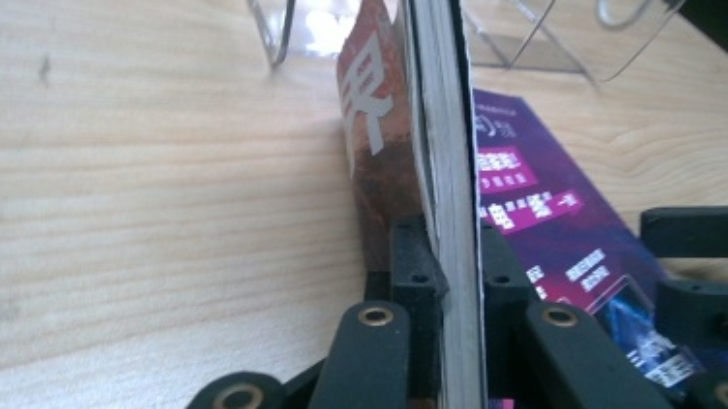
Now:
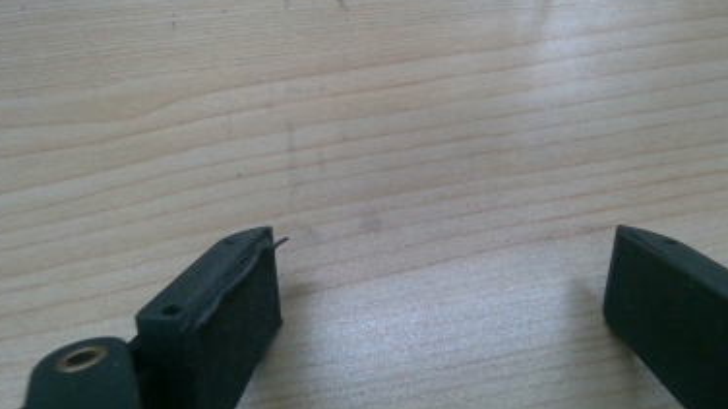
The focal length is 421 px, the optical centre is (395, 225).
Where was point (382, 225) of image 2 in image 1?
[20, 312]
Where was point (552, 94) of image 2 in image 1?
[242, 188]
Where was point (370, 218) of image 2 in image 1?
[7, 304]
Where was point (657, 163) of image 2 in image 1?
[319, 253]
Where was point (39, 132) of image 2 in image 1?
out of view
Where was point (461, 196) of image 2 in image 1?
[124, 281]
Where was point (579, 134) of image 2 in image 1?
[258, 226]
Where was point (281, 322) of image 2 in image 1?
out of view
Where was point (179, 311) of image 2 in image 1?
on the gripper
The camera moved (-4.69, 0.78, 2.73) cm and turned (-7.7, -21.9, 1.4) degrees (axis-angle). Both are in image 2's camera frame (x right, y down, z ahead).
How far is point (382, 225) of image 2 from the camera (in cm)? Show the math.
In image 1: (20, 312)
Lens distortion: small
Corrected for the turn = (20, 312) rotated by (7.7, 21.9, -1.4) degrees = (248, 247)
Shift in x = 248 − 382 = -134 px
Pixels from centre = 248 − 395 = -147 px
Depth = (focal length × move right − pixels from centre × move ahead) / shift = (421 × (-4.69) − (-147) × 2.73) / (-134) = (-1974.49 − (-401.31)) / (-134) = -1573.18 / (-134) = 11.7 cm
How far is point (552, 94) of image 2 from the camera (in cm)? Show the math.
In image 1: (242, 188)
Lens distortion: small
Corrected for the turn = (242, 188) rotated by (7.7, 21.9, -1.4) degrees = (407, 135)
Shift in x = 407 − 552 = -145 px
Pixels from centre = 407 − 395 = 12 px
Depth = (focal length × move right − pixels from centre × move ahead) / shift = (421 × (-4.69) − 12 × 2.73) / (-145) = (-1974.49 − 32.76) / (-145) = -2007.25 / (-145) = 13.8 cm
